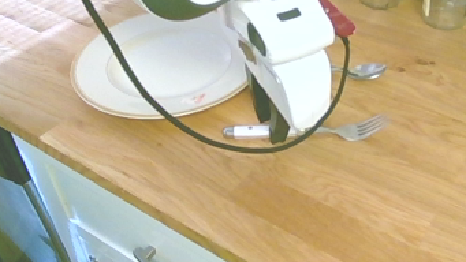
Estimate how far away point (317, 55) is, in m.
0.476
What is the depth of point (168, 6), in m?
0.385
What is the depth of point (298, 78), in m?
0.468
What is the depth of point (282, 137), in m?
0.597
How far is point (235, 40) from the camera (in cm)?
59.5
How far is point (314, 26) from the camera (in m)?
0.465
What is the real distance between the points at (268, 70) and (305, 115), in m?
0.061
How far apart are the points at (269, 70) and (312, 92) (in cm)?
5.6
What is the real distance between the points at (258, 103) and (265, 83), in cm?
9.1
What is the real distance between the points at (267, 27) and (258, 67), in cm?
9.1
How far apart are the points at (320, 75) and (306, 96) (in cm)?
2.2
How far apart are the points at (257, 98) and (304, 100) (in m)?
0.151
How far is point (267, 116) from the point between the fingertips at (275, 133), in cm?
2.3
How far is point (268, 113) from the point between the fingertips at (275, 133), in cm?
2.5
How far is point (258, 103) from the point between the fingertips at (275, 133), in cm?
4.2
